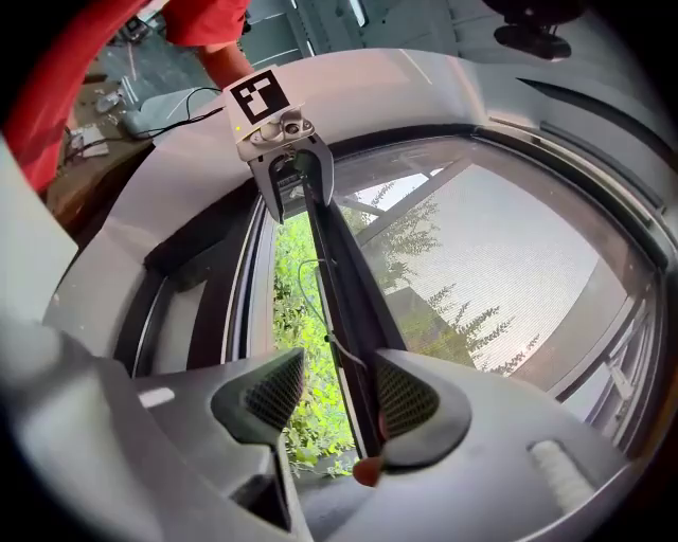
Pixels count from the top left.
[request] Quick one: point (396,213) or point (395,165), which is farther out from the camera?
A) point (395,165)
B) point (396,213)
[reply] B) point (396,213)
[request] Quick one: point (362,131) or point (244,337), which is farther out from the camera?
A) point (244,337)
B) point (362,131)
[reply] B) point (362,131)
[request] Quick one: point (363,377) or point (308,414), which is farther out from the camera?
A) point (308,414)
B) point (363,377)
[reply] A) point (308,414)
[request] Using depth, how far is point (363,377) from point (308,414)?
A) 22.5 cm
B) 45.0 cm
[reply] B) 45.0 cm
[request] How far away from the viewer does point (339,138) sit?
A) 76.0 cm
B) 35.5 cm
[reply] B) 35.5 cm
[request] In the actual world, point (396,213) is how far from point (362,131)?
A) 61.5 cm
B) 13.4 cm
C) 28.7 cm
[reply] C) 28.7 cm
